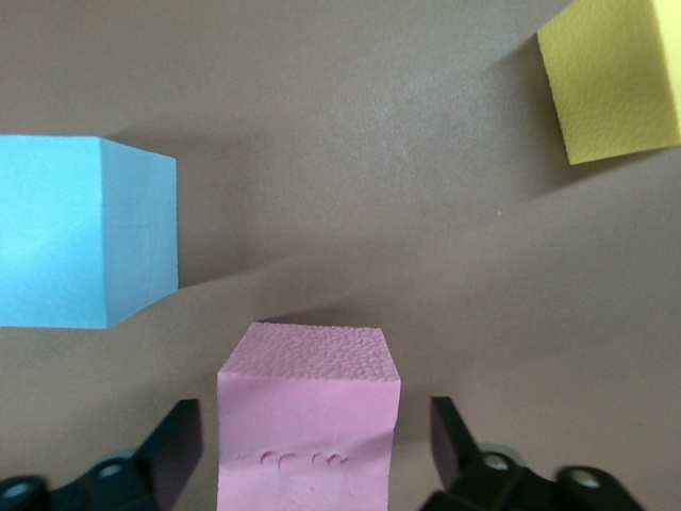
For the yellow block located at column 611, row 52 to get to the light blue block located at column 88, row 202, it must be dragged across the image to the left.
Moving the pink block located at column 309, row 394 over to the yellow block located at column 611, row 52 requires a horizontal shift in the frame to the right.
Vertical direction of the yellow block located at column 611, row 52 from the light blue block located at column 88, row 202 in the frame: up
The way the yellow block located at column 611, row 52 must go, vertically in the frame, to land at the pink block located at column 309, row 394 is down.
